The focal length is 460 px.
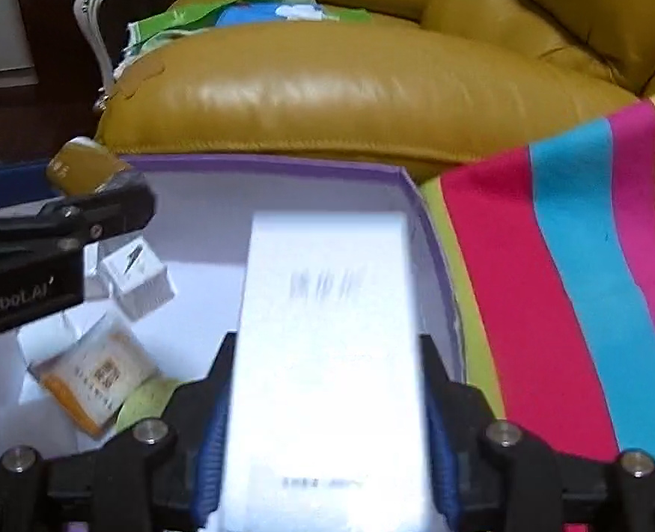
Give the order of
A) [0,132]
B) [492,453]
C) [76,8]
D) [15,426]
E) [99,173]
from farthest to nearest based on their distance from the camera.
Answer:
[0,132]
[76,8]
[15,426]
[99,173]
[492,453]

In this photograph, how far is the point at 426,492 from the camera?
7.9 centimetres

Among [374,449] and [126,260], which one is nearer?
[374,449]

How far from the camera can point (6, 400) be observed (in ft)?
0.835

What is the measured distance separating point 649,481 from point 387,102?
28.7cm

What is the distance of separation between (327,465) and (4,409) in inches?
11.24

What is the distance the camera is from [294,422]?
8.8 centimetres

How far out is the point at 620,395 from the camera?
0.675ft

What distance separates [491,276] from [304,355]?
185 mm

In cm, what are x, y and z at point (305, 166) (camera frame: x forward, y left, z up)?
(29.5, 1.5, 6.5)

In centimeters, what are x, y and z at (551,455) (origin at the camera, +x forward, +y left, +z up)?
(7.2, -4.0, -3.5)

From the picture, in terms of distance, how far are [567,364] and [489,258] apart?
3.13 inches

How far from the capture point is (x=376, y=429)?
87mm

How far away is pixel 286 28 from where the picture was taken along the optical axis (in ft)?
1.102

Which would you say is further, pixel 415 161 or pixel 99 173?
pixel 415 161

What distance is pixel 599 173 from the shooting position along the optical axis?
274 millimetres

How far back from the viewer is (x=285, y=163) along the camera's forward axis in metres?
0.293

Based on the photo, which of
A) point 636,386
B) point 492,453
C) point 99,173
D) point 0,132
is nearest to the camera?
point 492,453

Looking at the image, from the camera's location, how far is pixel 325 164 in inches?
11.56

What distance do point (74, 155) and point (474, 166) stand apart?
9.62 inches

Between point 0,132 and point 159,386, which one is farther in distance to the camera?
point 0,132

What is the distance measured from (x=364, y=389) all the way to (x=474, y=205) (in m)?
0.224

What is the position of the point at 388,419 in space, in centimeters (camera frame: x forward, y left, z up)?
(8.8, -1.2, -3.1)
